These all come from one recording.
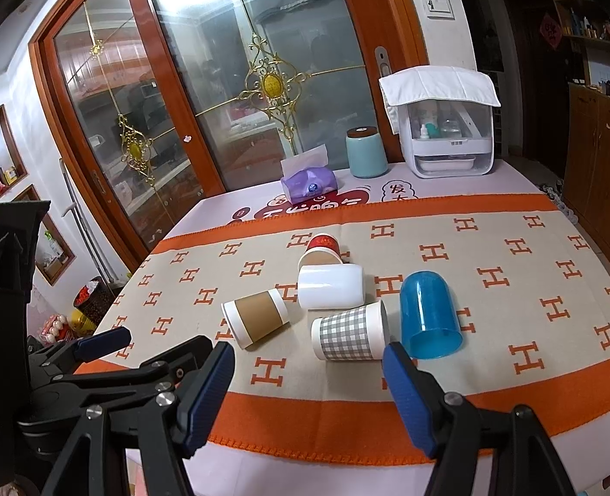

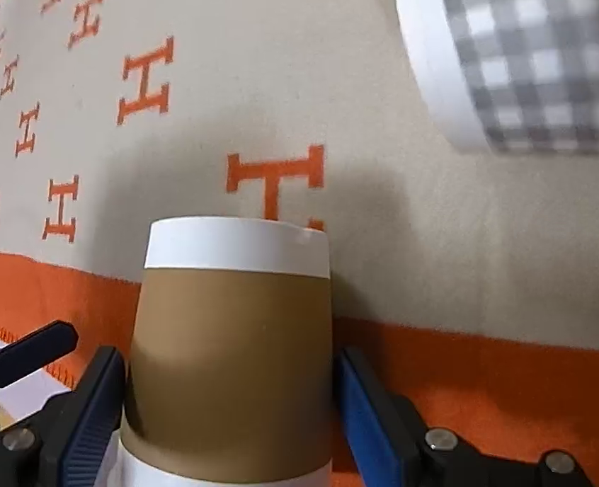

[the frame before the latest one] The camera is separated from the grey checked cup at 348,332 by 27.5 centimetres.
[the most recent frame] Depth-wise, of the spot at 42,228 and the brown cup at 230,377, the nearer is the brown cup at 230,377.
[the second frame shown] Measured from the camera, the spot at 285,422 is 10.0 centimetres away.
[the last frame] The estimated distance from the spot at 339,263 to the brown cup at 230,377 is 6.1 centimetres.
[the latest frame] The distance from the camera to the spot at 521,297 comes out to 11.2 centimetres.
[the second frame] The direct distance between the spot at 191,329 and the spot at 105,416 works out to 3.2 centimetres.
